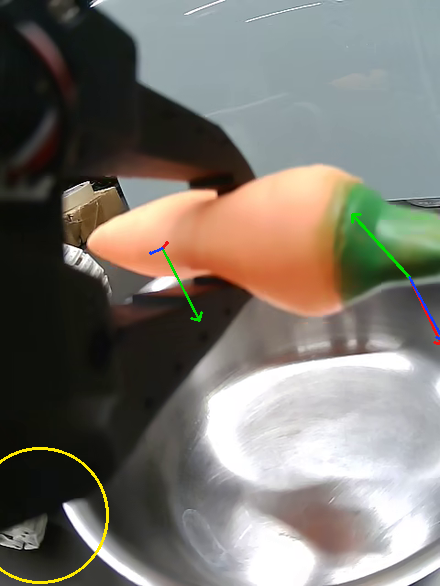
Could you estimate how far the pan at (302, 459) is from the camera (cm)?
Roughly 20.6 centimetres.

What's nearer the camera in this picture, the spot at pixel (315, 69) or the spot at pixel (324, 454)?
The spot at pixel (324, 454).

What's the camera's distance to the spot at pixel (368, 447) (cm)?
Roughly 19.6 centimetres.

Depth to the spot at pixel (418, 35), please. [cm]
Roughly 31.0 centimetres.

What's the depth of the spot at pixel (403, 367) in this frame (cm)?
Roughly 22.3 centimetres.

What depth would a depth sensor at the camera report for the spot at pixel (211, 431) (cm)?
Roughly 23.6 centimetres.

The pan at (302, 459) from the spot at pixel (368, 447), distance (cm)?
Roughly 4.0 centimetres.

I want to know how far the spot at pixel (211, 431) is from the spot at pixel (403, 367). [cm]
Roughly 12.9 centimetres.

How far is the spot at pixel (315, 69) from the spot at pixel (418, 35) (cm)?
Roughly 13.7 centimetres.

